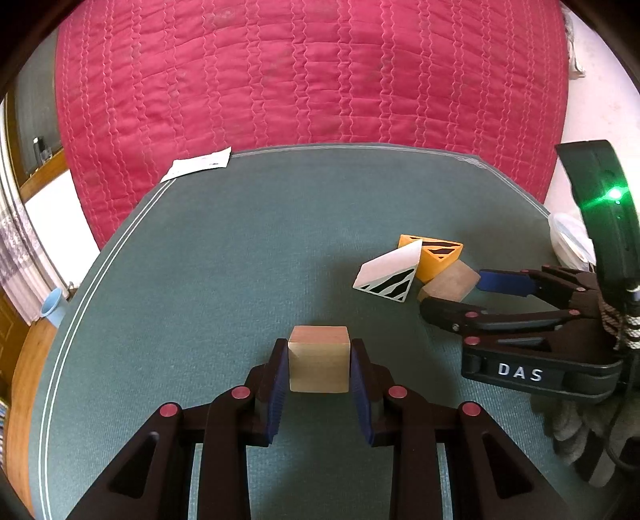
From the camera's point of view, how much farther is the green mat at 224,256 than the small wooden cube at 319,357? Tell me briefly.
0.112 meters farther.

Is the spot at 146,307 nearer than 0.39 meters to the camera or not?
yep

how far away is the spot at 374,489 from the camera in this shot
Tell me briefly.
The camera is 0.093 meters from the spot at 374,489.

